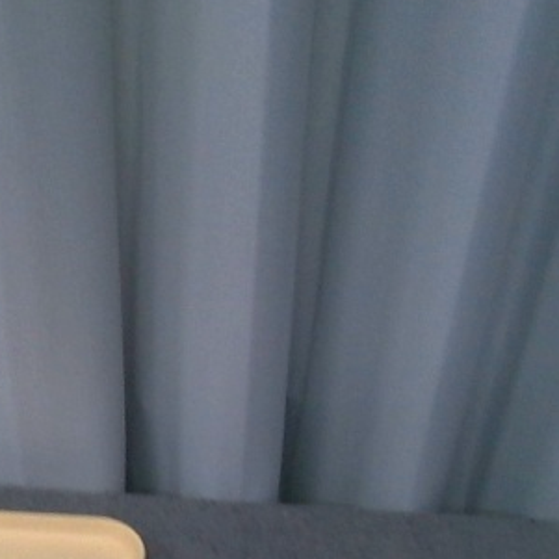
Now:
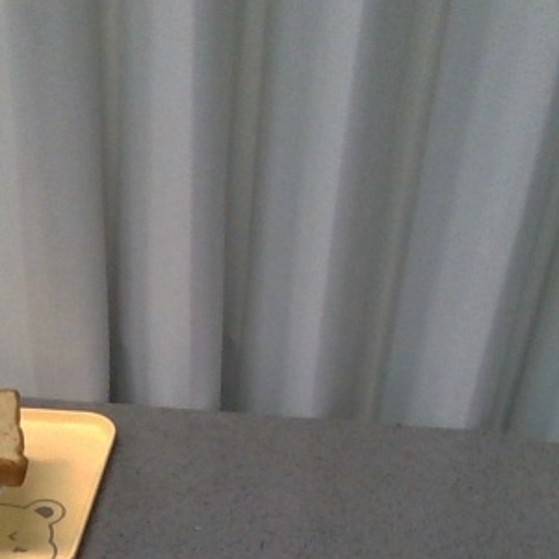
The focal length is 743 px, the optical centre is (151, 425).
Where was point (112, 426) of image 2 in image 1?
[139, 540]
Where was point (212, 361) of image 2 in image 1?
[271, 434]
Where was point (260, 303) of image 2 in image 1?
[338, 354]
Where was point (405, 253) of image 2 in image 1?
[547, 284]
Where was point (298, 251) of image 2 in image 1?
[401, 284]
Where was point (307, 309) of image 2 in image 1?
[411, 365]
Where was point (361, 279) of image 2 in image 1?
[486, 322]
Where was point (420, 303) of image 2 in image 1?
out of view
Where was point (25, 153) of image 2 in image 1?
[4, 144]
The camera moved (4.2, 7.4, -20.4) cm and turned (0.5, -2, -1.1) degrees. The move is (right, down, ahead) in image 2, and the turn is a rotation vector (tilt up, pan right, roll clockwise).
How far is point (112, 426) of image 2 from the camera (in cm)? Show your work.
Same point in image 1: (139, 540)
Lens distortion: small
Corrected for the turn = (139, 540) rotated by (-0.5, 2, 1.1) degrees = (163, 547)
Disparity in y = 547 - 426 = 121 px
Pixels from centre = 547 - 425 = 122 px
Depth = (focal length * move down - pixels from centre * move ahead) / disparity = (743 * 7.4 - 122 * (-20.4)) / 121 = (5498.2 - (-2488.8)) / 121 = 7987 / 121 = 66.0 cm
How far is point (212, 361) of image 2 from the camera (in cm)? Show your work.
Same point in image 1: (271, 434)
Lens distortion: small
Corrected for the turn = (271, 434) rotated by (-0.5, 2, 1.1) degrees = (298, 443)
Disparity in x = 298 - 212 = 86 px
Pixels from centre = 298 - 151 = 147 px
Depth = (focal length * move right - pixels from centre * move ahead) / disparity = (743 * 4.2 - 147 * (-20.4)) / 86 = (3120.6 - (-2998.8)) / 86 = 6119.4 / 86 = 71.2 cm
